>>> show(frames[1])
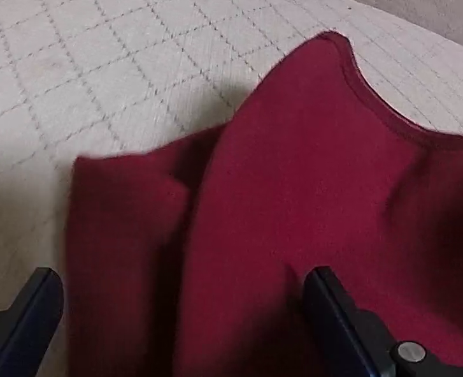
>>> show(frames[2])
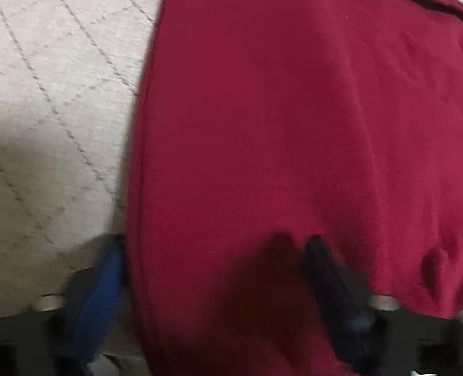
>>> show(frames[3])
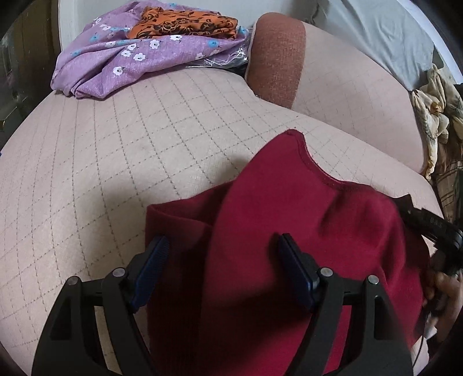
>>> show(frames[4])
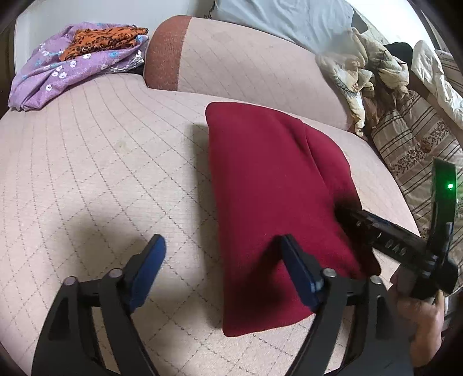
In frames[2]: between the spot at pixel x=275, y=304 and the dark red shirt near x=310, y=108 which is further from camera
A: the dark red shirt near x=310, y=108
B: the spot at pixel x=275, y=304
A: the dark red shirt near x=310, y=108
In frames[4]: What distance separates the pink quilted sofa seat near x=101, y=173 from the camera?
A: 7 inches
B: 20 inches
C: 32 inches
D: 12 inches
A: 7 inches
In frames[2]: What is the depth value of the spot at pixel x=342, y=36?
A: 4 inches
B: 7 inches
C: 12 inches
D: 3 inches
B: 7 inches
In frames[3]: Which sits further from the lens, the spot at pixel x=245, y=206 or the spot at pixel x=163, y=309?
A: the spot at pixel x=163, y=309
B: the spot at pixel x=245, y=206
B: the spot at pixel x=245, y=206
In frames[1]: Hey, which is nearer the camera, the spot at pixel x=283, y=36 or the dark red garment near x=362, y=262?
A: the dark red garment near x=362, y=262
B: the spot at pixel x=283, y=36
A: the dark red garment near x=362, y=262
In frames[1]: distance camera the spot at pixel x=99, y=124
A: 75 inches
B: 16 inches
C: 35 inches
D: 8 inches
D: 8 inches
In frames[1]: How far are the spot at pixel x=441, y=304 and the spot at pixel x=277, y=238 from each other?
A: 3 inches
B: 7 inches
A: 3 inches
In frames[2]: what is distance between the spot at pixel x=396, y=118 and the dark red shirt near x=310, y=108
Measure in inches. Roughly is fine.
3 inches.
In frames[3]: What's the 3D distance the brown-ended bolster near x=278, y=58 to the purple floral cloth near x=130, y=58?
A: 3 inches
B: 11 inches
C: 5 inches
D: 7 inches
B: 11 inches
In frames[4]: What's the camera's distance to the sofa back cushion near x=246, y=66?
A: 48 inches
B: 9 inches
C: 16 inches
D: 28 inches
C: 16 inches
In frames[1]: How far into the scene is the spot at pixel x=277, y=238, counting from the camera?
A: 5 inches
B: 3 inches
A: 5 inches
